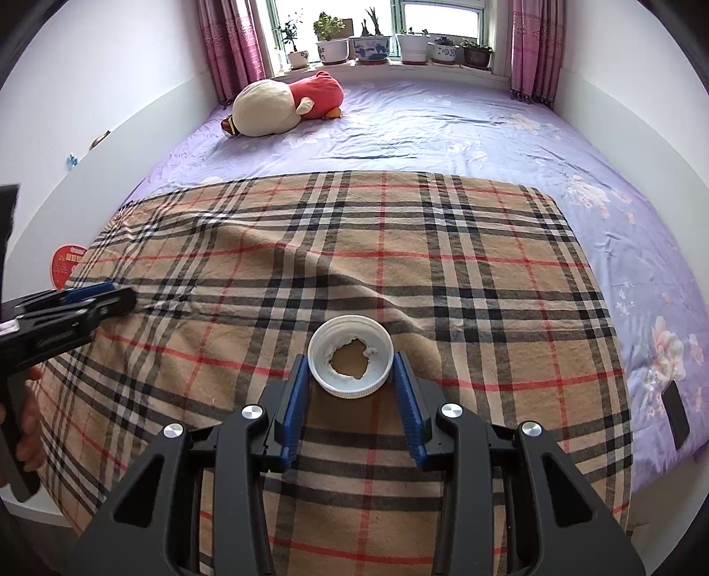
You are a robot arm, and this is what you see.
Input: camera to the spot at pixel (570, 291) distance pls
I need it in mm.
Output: 142 millimetres
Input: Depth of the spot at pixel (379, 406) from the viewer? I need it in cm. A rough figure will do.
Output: 12 centimetres
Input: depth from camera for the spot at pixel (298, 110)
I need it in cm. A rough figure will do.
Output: 92 centimetres
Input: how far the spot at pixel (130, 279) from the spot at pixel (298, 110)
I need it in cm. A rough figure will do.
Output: 103 centimetres
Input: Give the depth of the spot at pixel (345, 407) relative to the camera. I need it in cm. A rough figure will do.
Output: 12 centimetres
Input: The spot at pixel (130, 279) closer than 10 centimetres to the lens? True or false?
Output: False
